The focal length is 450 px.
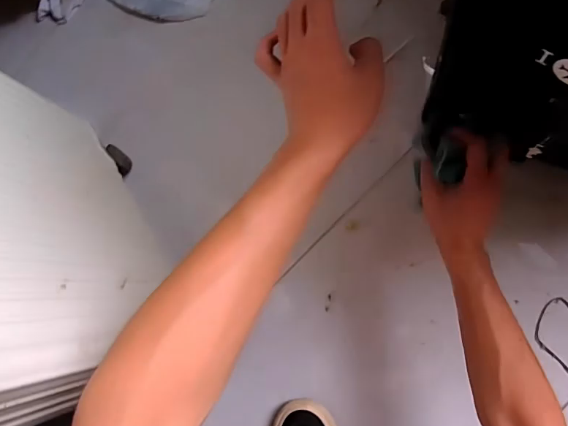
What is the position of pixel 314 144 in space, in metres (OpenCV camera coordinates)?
(0.020, -0.048, 0.311)

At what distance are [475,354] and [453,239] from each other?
0.409ft

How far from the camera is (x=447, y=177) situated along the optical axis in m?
0.43

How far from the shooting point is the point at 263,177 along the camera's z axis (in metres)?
0.30

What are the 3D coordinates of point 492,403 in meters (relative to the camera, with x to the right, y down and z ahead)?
(0.199, 0.185, 0.373)

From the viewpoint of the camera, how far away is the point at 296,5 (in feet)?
1.03

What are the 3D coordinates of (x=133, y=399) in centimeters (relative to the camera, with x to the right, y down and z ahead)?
(-8.6, 9.6, 21.9)

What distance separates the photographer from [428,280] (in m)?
0.63

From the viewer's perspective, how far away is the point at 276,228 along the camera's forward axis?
291mm

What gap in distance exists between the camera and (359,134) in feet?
1.04

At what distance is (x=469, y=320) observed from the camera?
0.42 metres

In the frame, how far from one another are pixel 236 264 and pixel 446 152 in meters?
0.26

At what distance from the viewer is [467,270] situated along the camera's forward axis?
1.424 feet

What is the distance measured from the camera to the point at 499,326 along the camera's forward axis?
39.5 cm
